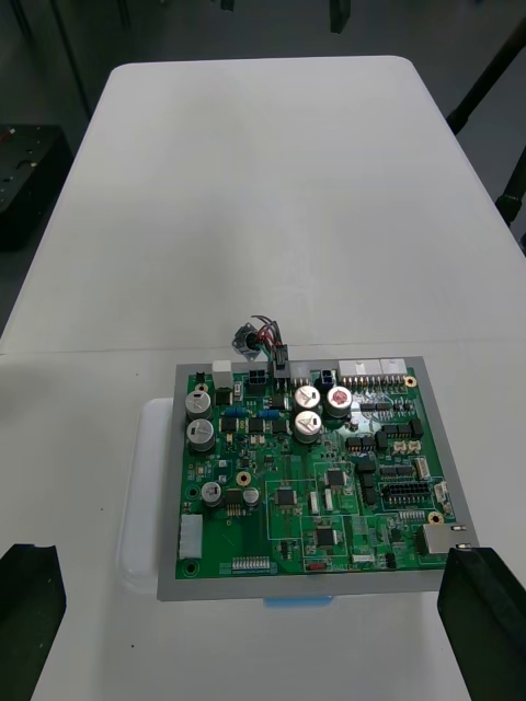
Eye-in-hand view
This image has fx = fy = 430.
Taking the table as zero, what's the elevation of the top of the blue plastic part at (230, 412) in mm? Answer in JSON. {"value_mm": 143}
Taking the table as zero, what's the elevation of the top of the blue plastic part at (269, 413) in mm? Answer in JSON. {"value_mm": 143}
